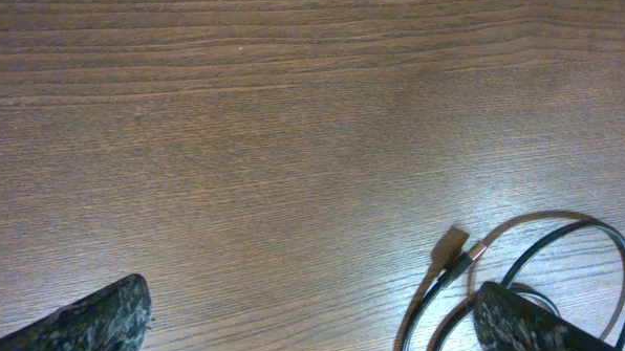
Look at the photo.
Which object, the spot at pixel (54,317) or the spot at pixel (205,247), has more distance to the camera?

The spot at pixel (205,247).

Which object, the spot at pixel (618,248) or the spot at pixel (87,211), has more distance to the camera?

The spot at pixel (618,248).

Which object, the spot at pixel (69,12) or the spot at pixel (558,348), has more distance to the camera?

The spot at pixel (69,12).

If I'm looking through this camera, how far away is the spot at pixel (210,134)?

0.193 m.

